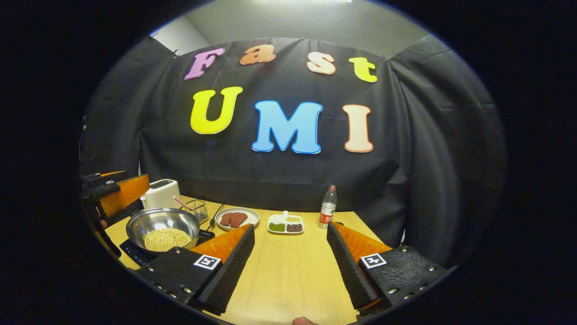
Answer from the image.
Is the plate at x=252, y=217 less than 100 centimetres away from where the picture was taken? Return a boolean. true
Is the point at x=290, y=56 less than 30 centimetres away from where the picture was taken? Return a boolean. false
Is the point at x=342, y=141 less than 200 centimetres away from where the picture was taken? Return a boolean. true
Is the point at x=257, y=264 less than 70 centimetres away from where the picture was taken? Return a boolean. true
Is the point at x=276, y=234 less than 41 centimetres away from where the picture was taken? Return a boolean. false
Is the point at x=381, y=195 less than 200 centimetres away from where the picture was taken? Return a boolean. true
